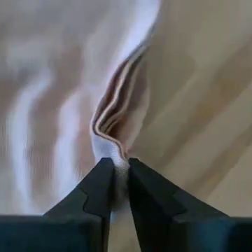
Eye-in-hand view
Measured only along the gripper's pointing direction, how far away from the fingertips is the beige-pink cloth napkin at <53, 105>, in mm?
Looks like 42 mm.
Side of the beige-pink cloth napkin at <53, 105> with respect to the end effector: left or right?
Left, as far as I can tell.
